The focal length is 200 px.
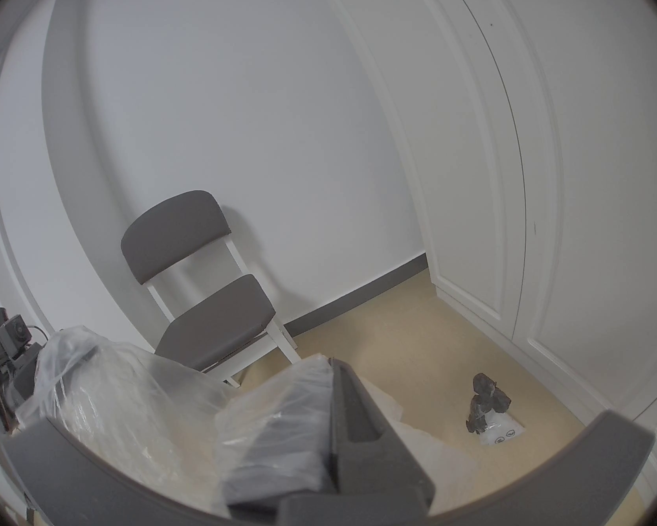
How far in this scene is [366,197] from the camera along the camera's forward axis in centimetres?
82.7

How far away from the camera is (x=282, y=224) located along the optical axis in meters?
0.793

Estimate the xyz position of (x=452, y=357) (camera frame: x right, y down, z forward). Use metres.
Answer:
(0.406, 0.310, 0.567)

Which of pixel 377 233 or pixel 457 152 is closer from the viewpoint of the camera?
pixel 457 152

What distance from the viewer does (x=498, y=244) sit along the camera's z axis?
375 millimetres

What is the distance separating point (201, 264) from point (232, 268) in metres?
0.138

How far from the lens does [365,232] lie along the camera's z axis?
0.880 metres

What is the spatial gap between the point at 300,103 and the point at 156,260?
2.521 feet

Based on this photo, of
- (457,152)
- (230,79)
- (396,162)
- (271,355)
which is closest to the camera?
(457,152)

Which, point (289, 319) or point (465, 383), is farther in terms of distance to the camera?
point (289, 319)

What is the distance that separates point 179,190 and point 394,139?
801 millimetres

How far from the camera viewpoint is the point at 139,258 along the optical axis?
524 millimetres

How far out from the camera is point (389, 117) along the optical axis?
51.3cm

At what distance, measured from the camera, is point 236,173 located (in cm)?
68.5

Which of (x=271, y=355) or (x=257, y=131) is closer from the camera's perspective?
(x=257, y=131)

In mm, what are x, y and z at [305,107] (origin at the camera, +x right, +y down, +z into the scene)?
(-87, -587, 647)

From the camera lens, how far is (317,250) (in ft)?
2.828

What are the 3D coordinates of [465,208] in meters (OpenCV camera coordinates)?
(0.338, -0.131, 0.433)

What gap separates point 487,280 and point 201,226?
0.884 m

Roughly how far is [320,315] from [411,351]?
0.460 metres

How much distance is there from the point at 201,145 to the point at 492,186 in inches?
35.67

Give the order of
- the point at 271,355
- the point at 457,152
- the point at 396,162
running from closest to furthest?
the point at 457,152
the point at 396,162
the point at 271,355

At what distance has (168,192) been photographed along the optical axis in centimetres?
64.0
